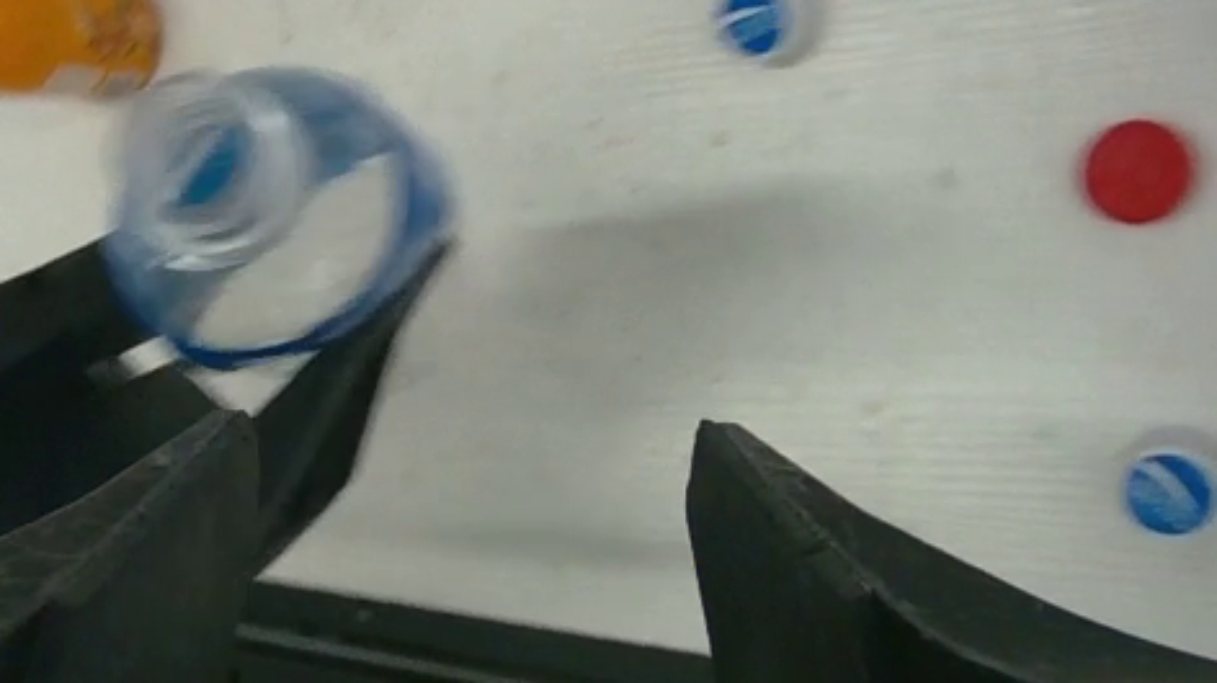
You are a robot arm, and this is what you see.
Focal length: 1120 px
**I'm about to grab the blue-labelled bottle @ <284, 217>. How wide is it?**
About 5.8 centimeters.

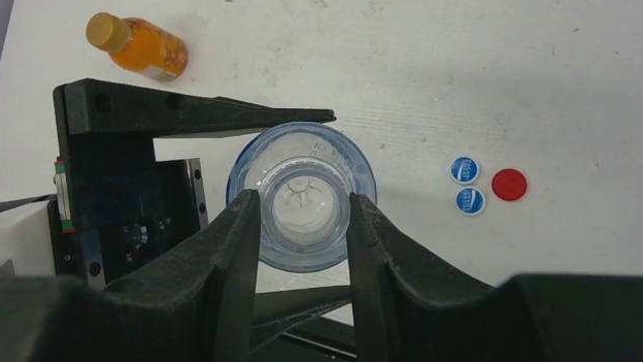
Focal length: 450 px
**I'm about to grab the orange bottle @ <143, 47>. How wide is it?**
About 6.0 centimeters.

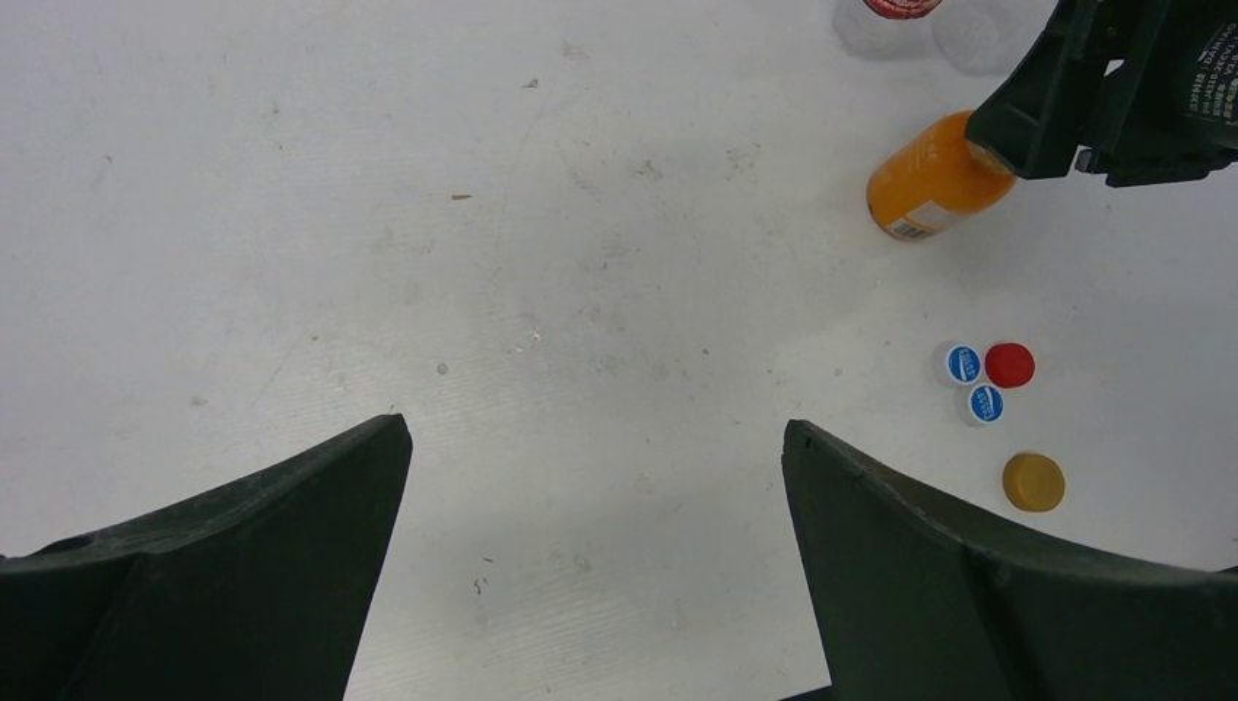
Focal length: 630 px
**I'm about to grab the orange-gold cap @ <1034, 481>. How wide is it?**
About 4.4 centimeters.

